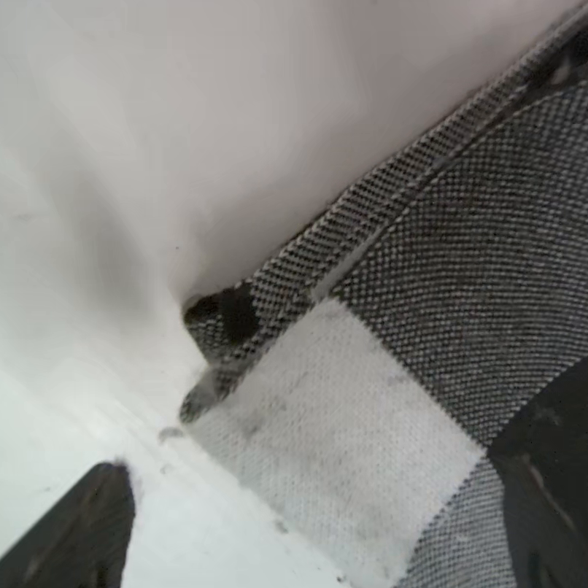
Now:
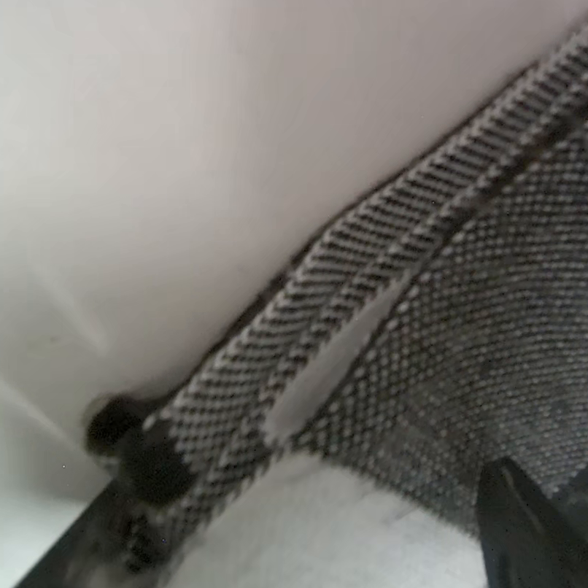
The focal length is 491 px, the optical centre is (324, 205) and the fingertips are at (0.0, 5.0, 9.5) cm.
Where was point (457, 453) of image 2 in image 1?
[442, 345]
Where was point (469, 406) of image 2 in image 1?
[449, 309]
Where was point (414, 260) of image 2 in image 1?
[406, 199]
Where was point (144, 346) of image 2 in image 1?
[229, 261]
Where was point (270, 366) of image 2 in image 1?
[313, 265]
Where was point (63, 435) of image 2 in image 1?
[176, 312]
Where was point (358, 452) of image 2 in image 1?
[370, 310]
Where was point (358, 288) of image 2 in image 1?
[371, 221]
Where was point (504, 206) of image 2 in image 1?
[463, 164]
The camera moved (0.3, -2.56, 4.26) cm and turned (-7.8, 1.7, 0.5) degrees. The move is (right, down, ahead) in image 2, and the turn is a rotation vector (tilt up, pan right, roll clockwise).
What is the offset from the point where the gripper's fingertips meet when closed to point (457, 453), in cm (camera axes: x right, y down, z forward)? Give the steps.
Same point in image 1: (442, 345)
Lens distortion: small
Without the rotation = (442, 345) rotated by (7.8, -1.7, -0.5) degrees = (424, 273)
Shift in y = 273 - 453 = -180 px
Pixels from centre = 273 - 205 = 68 px
Depth = (focal length * move down - pixels from centre * move ahead) / shift = (491 * (-2.56) - 68 * 4.26) / (-180) = (-1256.96 - 289.68) / (-180) = -1546.64 / (-180) = 8.6 cm
Right of the camera ~ 2.3 cm
Down from the camera ~ 4.1 cm
From the fingertips = (right, down, depth) - fingertips = (2.3, 4.1, 8.6) - (0.0, 5.0, 9.5) = (2.3, -0.9, -0.9) cm
If I closed now, would that point be between the fingertips? maybe
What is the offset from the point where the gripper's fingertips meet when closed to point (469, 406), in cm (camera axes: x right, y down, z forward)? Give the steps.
Same point in image 1: (449, 309)
Lens distortion: small
Without the rotation = (449, 309) rotated by (7.8, -1.7, -0.5) degrees = (432, 239)
Shift in y = 239 - 406 = -167 px
Pixels from centre = 239 - 205 = 34 px
Depth = (focal length * move down - pixels from centre * move ahead) / shift = (491 * (-2.56) - 34 * 4.26) / (-167) = (-1256.96 - 144.84) / (-167) = -1401.8 / (-167) = 8.4 cm
Right of the camera ~ 2.5 cm
Down from the camera ~ 3.2 cm
From the fingertips = (right, down, depth) - fingertips = (2.5, 3.2, 8.4) - (0.0, 5.0, 9.5) = (2.5, -1.8, -1.1) cm
If I closed now, would that point be between the fingertips? no
